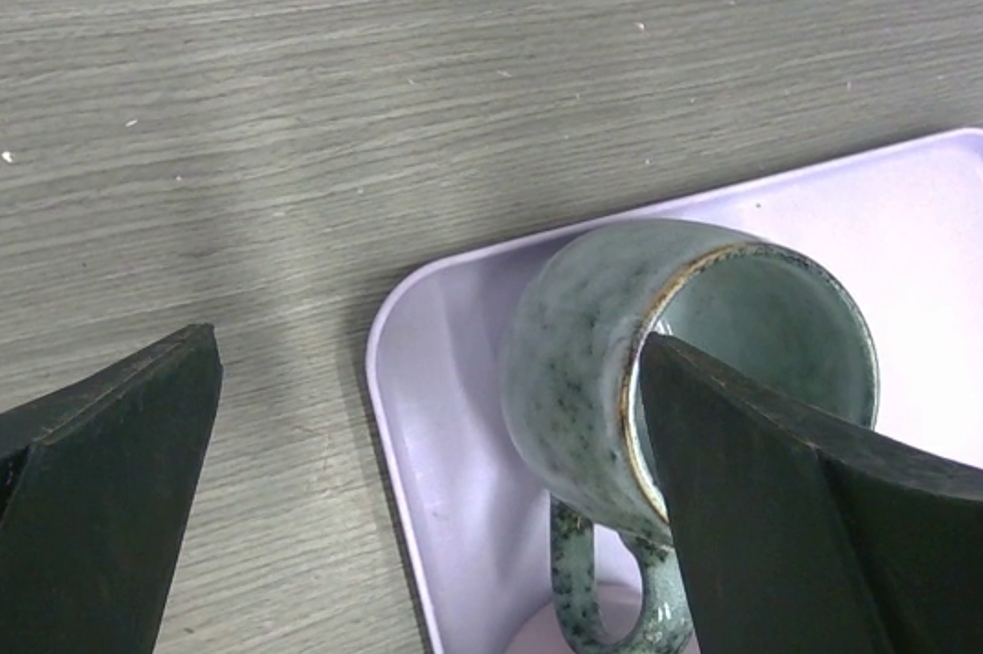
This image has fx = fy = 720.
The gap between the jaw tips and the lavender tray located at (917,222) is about 27 centimeters.
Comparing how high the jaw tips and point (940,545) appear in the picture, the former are higher.
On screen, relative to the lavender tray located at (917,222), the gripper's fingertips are lower.
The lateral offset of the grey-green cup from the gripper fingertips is 10 centimeters to the right.
